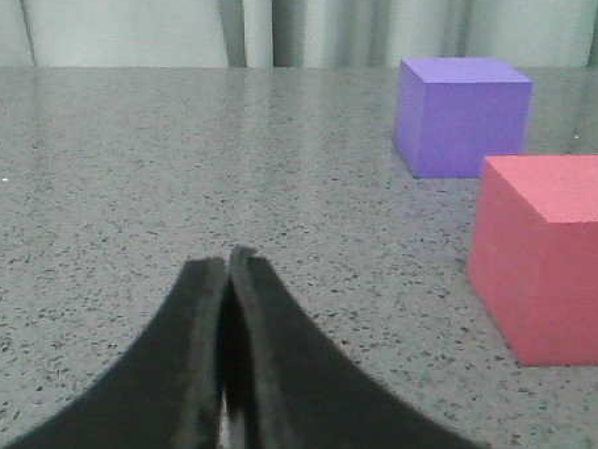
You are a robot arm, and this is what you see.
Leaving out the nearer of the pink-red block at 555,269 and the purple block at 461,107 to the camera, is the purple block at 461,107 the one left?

yes

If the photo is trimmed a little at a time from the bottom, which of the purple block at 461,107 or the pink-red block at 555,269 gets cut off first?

the pink-red block

